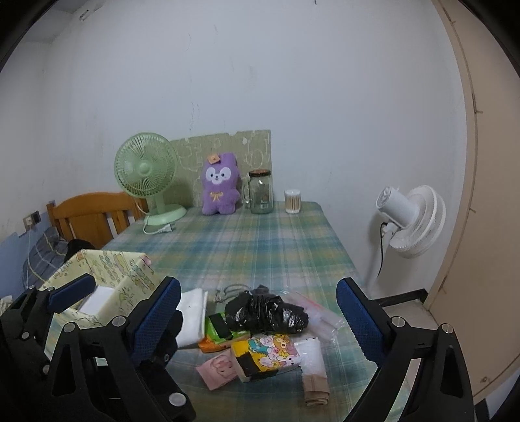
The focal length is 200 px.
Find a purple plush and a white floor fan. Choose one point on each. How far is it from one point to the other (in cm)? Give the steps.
Purple plush: at (221, 195), depth ~ 66.8 cm
White floor fan: at (416, 216), depth ~ 54.5 cm
Gap across the image ~ 68.6 cm
Depth gap = 66.8 - 54.5 = 12.3 cm
Straight-line distance = sqrt(gap across the image**2 + depth gap**2) = sqrt(68.6**2 + 12.3**2) = 69.7 cm
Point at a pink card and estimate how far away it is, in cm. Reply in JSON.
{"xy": [217, 371], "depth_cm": 19.2}
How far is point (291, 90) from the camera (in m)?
0.602
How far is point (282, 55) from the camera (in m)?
0.541
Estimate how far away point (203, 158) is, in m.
0.725
